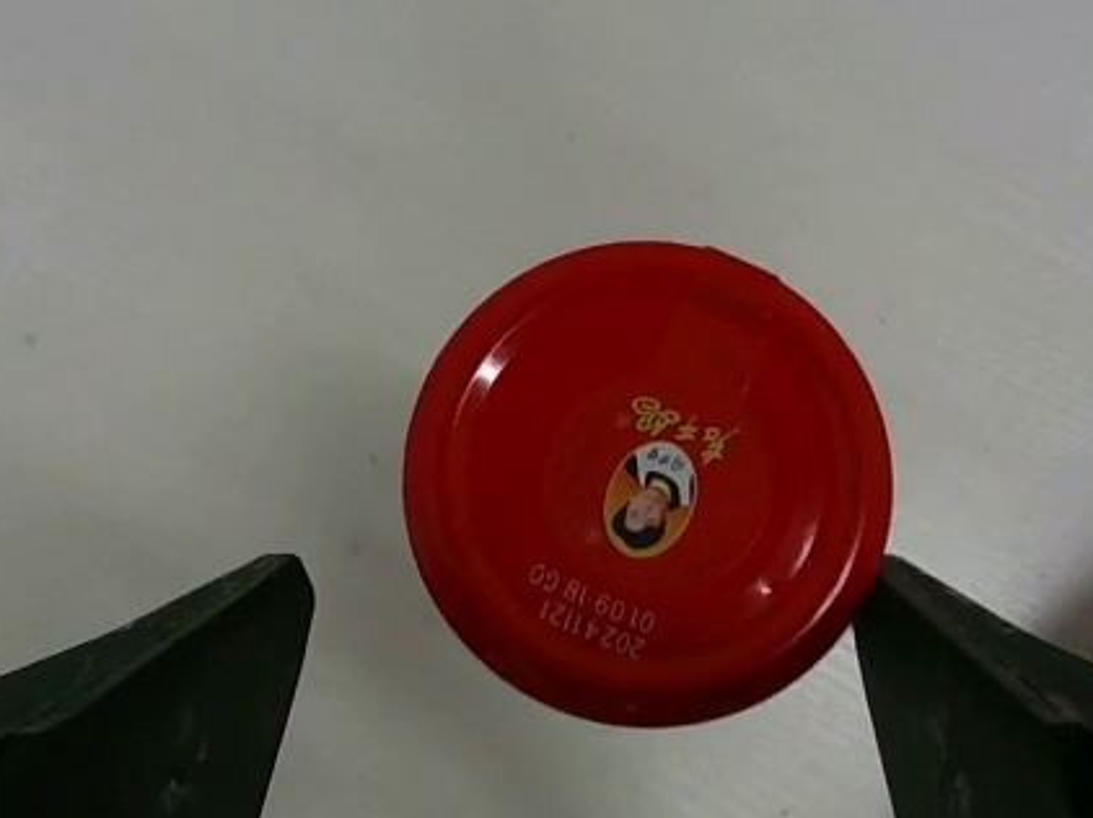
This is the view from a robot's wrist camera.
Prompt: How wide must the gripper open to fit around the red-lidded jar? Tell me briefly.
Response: Something like 6.3 cm.

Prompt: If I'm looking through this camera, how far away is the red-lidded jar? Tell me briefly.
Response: 13.1 cm from the camera.

